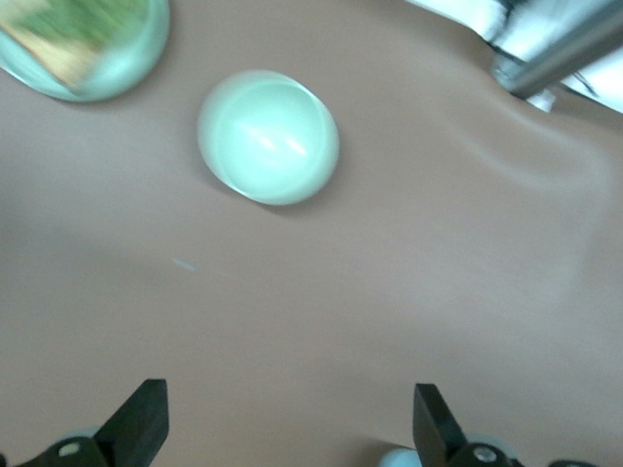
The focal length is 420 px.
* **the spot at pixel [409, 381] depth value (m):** 0.510
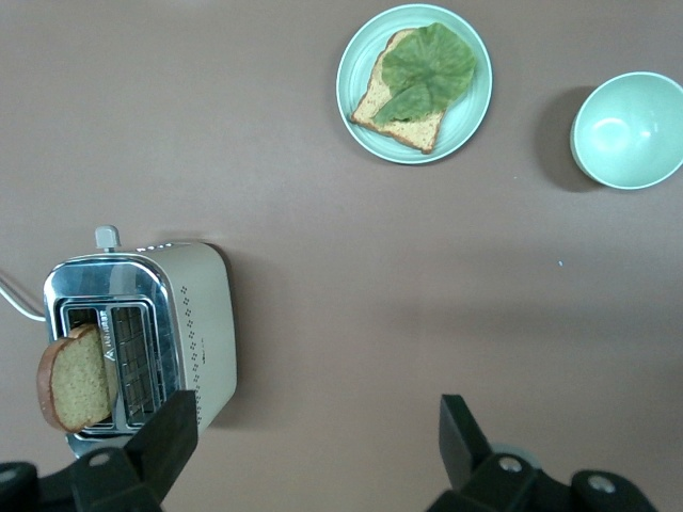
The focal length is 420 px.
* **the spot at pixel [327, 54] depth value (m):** 0.558
